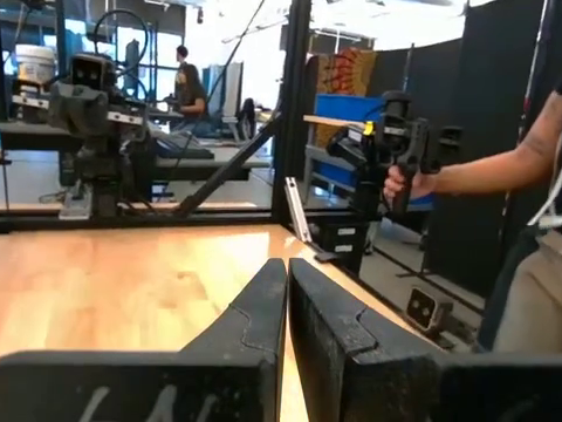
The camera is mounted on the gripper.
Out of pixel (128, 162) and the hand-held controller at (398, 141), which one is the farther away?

Measured from the camera, the farther of pixel (128, 162) and the hand-held controller at (398, 141) is the hand-held controller at (398, 141).

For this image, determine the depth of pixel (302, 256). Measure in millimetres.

The camera sees pixel (302, 256) at a depth of 686 mm.

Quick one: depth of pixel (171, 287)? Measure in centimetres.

The range from the camera to pixel (171, 287) is 50.5 cm.

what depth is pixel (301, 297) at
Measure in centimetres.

The camera is separated from pixel (301, 297) by 8.7 cm.

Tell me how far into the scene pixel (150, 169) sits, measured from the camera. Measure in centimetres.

Pixel (150, 169) lies at roughly 91.4 cm from the camera.

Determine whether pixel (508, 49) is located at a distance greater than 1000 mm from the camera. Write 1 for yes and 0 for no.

1

